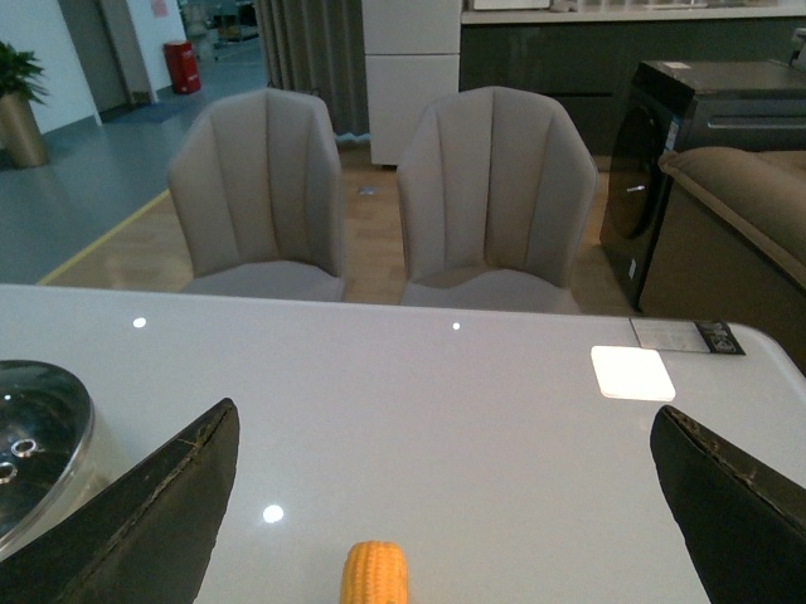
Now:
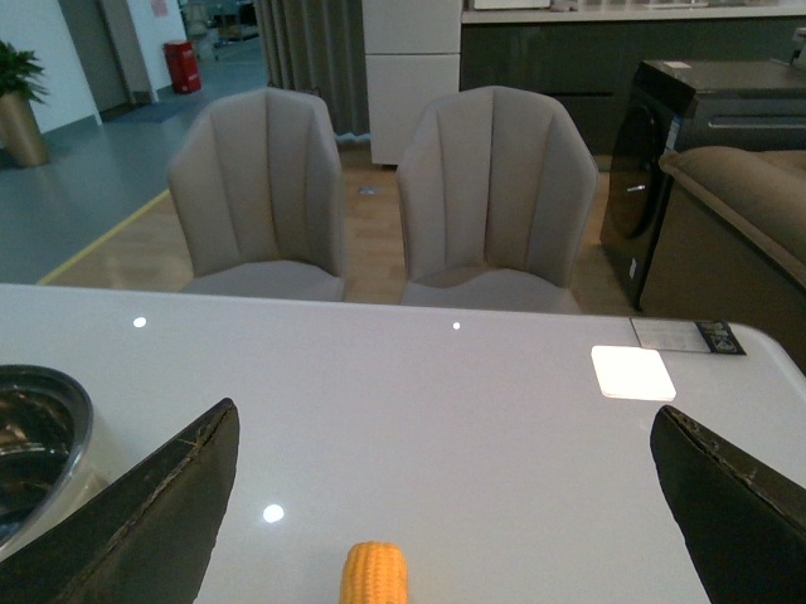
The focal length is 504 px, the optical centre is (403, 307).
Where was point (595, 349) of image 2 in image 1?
[594, 349]
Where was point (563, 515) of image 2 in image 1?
[563, 514]
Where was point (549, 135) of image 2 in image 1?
[549, 135]
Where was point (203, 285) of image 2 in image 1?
[203, 285]
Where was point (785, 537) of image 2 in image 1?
on the gripper
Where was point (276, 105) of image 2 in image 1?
[276, 105]
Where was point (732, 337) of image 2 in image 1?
[731, 337]
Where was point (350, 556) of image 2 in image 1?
[351, 556]
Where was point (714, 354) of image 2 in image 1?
[714, 354]
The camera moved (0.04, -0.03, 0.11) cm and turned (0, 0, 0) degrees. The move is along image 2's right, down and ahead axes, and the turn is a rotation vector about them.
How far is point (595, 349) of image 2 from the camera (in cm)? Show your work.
In image 1: (594, 349)
Lens distortion: small
With the camera's turn undone = (594, 349) rotated by (0, 0, 0) degrees = (594, 349)
Shift in x = 594 - 595 = -1 px, too small to triangulate
Depth: about 68.6 cm
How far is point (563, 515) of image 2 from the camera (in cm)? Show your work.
In image 1: (563, 514)
Lens distortion: small
With the camera's turn undone = (563, 514) rotated by (0, 0, 0) degrees = (563, 514)
Shift in y = 514 - 515 = -1 px, too small to triangulate
Depth: about 47.3 cm
